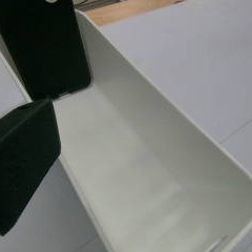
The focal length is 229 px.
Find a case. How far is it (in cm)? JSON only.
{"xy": [45, 47], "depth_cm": 25.3}
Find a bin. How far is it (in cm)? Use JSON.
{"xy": [250, 184], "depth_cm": 14.8}
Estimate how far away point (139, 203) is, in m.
0.223
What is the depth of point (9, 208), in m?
0.063
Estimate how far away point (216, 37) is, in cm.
42.4
